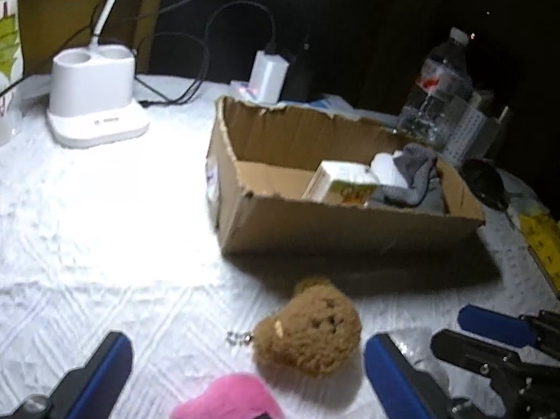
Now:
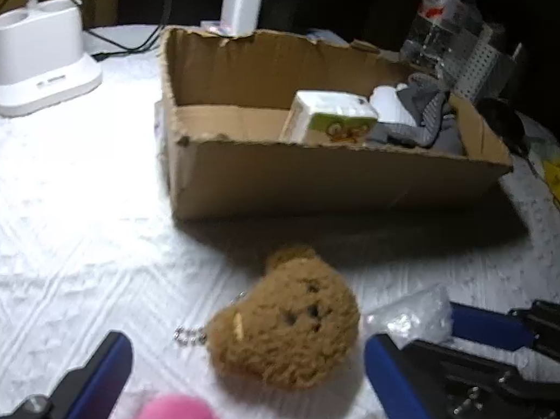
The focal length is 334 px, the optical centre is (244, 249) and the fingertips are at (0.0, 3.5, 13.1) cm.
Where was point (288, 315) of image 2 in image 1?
[314, 322]
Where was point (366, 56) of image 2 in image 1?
[371, 129]
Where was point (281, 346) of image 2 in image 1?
[309, 342]
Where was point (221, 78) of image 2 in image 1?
[256, 140]
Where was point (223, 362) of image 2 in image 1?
[268, 353]
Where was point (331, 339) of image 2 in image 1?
[343, 339]
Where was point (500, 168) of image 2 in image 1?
[474, 222]
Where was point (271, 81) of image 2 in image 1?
[295, 146]
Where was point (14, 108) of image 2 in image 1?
[74, 141]
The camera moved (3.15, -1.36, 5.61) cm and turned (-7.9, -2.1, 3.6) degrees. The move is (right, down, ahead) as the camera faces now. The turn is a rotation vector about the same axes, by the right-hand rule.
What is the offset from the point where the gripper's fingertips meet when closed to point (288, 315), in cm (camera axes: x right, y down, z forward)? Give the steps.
Same point in image 1: (314, 322)
Lens distortion: small
With the camera's turn undone = (314, 322) rotated by (7.9, 2.1, -3.6) degrees = (328, 270)
Parallax in y = 270 - 315 = -45 px
Pixels from centre = 270 - 249 = 21 px
Depth = (focal length * move down - pixels from centre * move ahead) / parallax = (334 * (-1.36) - 21 * 5.61) / (-45) = (-454.24 - 117.81) / (-45) = -572.05 / (-45) = 12.7 cm
Right of the camera = (x - centre x) * depth / focal length = (288 - 244) * 12.7 / 334 = 1.7 cm
Down from the camera = (y - centre y) * depth / focal length = (315 - 249) * 12.7 / 334 = 2.5 cm
Offset = (right, down, depth) - fingertips = (1.7, 2.5, 12.7) - (0.0, 3.5, 13.1) = (1.7, -1.0, -0.4) cm
Between the fingers? yes
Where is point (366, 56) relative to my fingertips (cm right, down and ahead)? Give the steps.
Same point in image 1: (371, 129)
Lens distortion: too large to triangulate
Depth: about 23.6 cm
Right of the camera: about 10.4 cm
Down from the camera: about -16.4 cm
Offset = (right, down, depth) - fingertips = (10.4, -16.4, 23.6) - (0.0, 3.5, 13.1) = (10.4, -19.9, 10.5) cm
Between the fingers? no
